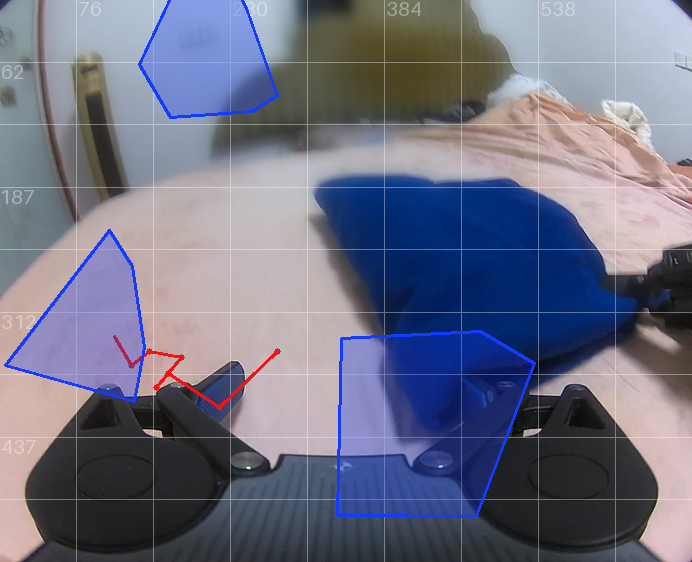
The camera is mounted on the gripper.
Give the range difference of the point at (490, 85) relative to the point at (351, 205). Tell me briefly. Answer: Just about 1.306 metres.
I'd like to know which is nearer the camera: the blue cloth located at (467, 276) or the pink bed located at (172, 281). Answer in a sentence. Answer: The closer one is the blue cloth.
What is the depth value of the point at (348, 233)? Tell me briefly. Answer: 0.249 metres or so.
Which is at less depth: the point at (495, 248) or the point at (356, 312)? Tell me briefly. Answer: The point at (495, 248).
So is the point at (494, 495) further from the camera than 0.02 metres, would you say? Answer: Yes.
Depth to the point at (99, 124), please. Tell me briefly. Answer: Estimated at 0.815 metres.
